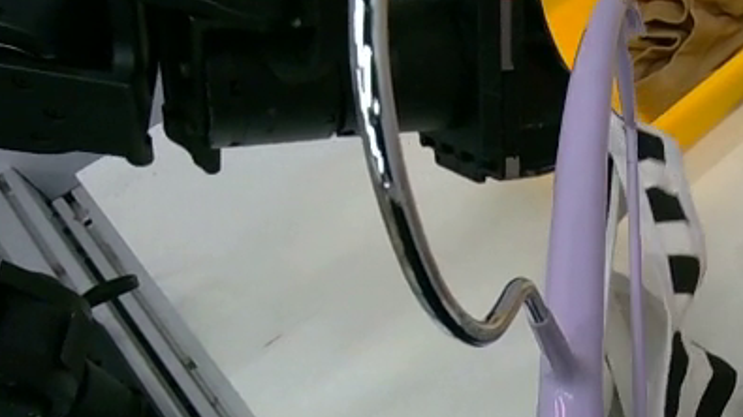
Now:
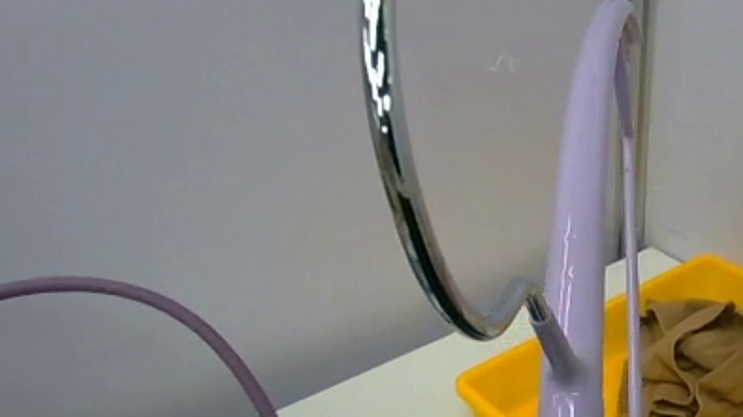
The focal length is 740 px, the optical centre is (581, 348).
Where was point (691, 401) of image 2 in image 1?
[685, 17]
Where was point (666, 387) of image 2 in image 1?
[658, 5]
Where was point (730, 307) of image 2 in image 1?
out of view
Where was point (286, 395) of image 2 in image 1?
hidden
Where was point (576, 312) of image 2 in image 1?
moved
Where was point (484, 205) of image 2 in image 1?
out of view
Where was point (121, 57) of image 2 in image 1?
out of view
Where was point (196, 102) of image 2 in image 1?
out of view
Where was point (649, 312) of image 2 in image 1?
out of view
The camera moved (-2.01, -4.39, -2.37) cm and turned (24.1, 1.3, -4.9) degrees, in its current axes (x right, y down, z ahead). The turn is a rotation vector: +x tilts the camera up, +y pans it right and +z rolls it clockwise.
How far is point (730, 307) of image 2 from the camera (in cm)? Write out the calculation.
Same point in image 1: out of view, so can't triangulate
Depth ~ 72.2 cm
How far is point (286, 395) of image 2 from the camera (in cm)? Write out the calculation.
Same point in image 1: hidden, so can't triangulate
Depth ~ 80.6 cm
